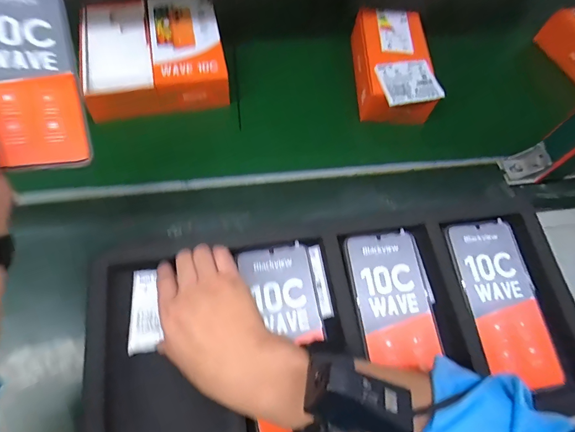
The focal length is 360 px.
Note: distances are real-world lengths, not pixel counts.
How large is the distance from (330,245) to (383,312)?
0.278 ft

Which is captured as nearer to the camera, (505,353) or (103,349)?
(103,349)

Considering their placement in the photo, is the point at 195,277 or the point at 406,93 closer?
the point at 195,277

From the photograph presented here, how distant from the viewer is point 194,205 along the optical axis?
466 mm

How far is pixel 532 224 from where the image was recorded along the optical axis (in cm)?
42.2

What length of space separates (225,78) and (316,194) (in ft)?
0.688

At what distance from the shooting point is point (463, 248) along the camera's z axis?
406 mm

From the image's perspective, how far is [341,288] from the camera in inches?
14.61

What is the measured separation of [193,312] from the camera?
11.35 inches

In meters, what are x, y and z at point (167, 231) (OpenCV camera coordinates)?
(-0.148, 0.019, 0.442)

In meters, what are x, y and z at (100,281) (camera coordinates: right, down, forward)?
(-0.181, 0.063, 0.348)

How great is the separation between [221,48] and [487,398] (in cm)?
51.1

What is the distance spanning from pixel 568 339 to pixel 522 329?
0.048 metres

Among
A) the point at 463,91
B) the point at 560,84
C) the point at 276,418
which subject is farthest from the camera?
the point at 463,91

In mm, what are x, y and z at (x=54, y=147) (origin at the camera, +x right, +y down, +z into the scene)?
(-198, -58, 302)

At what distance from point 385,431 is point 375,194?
30.7 centimetres

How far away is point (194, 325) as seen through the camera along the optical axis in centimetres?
28.3

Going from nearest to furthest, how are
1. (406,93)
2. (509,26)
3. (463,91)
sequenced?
(406,93) < (509,26) < (463,91)

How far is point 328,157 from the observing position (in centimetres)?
59.0

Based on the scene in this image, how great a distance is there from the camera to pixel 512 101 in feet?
2.719

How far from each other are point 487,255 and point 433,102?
23.3cm

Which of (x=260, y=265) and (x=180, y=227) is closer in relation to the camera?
(x=260, y=265)

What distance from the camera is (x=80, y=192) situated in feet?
1.425
